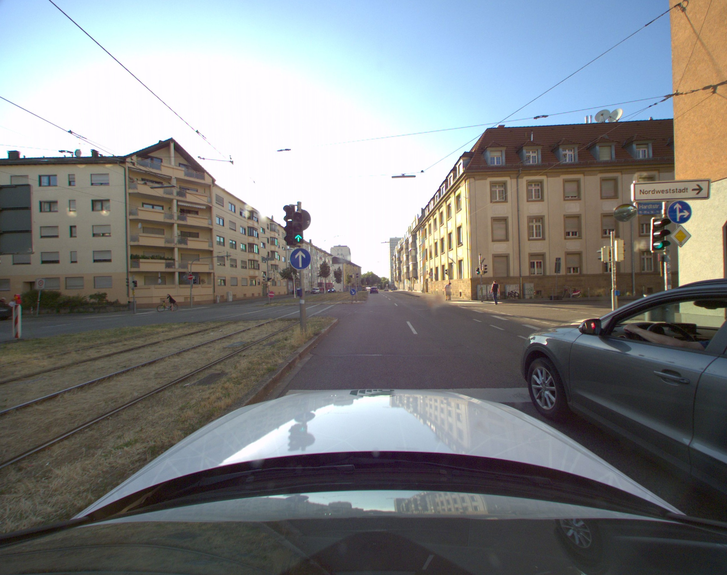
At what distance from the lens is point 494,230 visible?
25.2m

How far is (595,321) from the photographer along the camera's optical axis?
247cm

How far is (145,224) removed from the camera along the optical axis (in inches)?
1223

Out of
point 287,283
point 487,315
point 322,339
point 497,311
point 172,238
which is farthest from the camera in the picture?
point 287,283

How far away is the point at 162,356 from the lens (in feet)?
20.3

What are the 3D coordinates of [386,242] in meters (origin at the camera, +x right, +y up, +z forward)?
(2.86, 6.66, 42.62)

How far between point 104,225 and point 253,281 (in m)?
21.0

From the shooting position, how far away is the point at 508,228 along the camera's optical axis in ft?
81.6

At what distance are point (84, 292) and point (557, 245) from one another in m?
48.5

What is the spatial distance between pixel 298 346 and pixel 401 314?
841cm

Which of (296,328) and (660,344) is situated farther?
(296,328)

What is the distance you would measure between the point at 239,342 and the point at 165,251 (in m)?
32.8

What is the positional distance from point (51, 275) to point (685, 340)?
45965 mm

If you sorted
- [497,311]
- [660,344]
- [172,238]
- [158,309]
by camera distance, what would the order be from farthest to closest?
[172,238], [158,309], [497,311], [660,344]

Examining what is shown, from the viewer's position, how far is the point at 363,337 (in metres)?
8.05

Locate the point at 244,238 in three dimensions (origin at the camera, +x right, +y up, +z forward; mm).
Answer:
(-20354, 7671, 44687)

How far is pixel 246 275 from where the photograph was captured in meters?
44.9

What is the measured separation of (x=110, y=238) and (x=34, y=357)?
3159cm

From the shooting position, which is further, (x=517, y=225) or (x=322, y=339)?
(x=517, y=225)

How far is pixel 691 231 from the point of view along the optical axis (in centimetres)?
809

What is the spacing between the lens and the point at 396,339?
7.75 meters

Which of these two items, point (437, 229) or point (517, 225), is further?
point (437, 229)

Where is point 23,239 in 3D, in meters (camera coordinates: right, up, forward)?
(-9.14, 1.22, 7.20)
